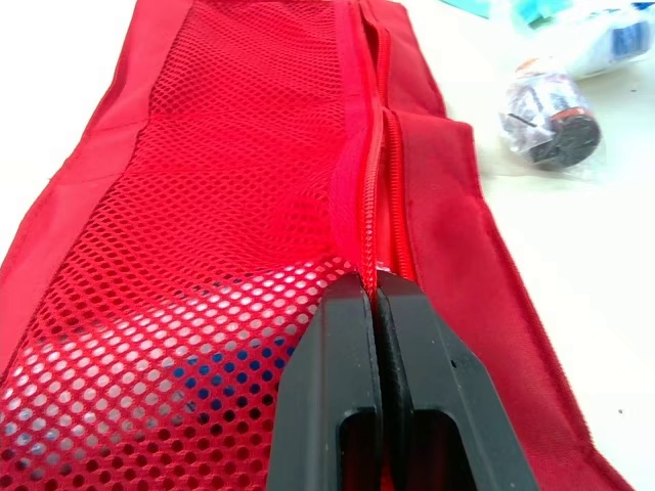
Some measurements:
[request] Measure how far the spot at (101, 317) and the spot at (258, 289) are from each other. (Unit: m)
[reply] They're about 0.040 meters apart.
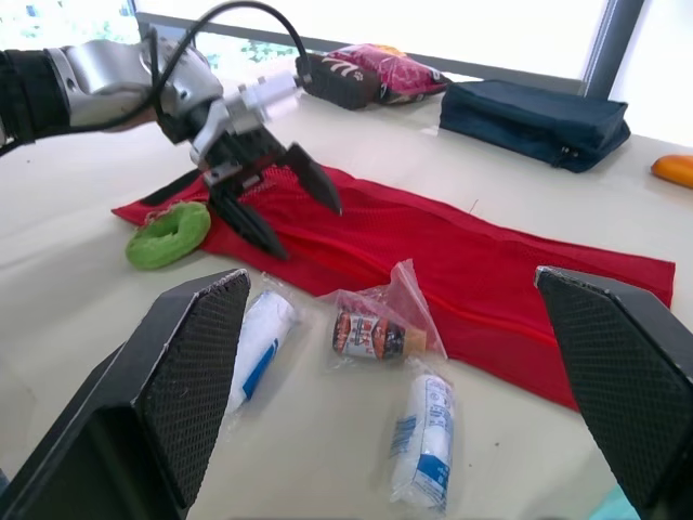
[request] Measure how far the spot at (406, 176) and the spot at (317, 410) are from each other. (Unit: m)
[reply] They're about 0.323 meters apart.
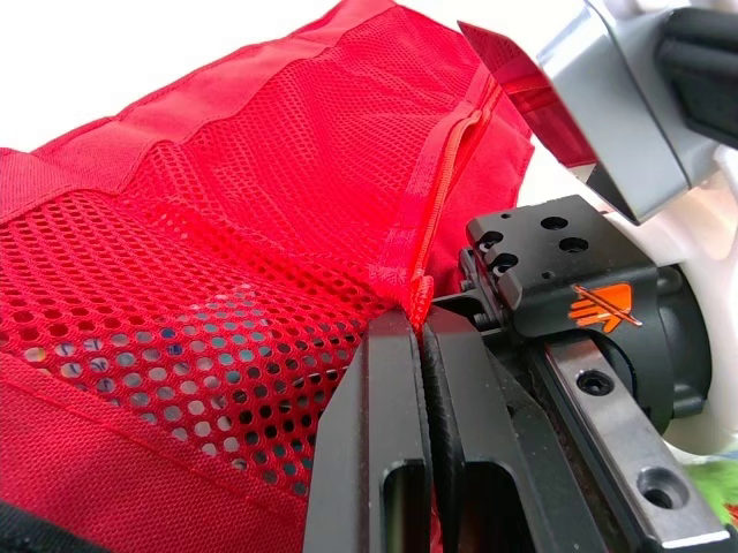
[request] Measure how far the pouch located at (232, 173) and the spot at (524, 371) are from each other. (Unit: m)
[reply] They're about 0.105 meters apart.
